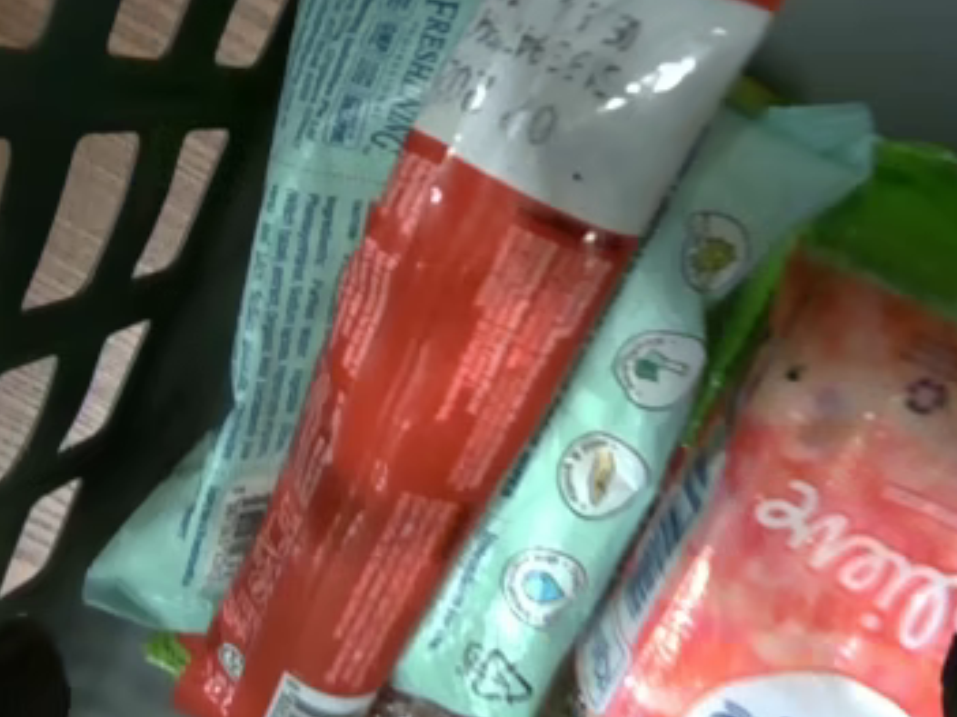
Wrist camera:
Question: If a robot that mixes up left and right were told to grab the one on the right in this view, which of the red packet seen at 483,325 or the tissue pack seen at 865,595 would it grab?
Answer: The red packet.

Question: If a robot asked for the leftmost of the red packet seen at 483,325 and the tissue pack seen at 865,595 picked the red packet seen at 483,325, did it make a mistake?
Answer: No.

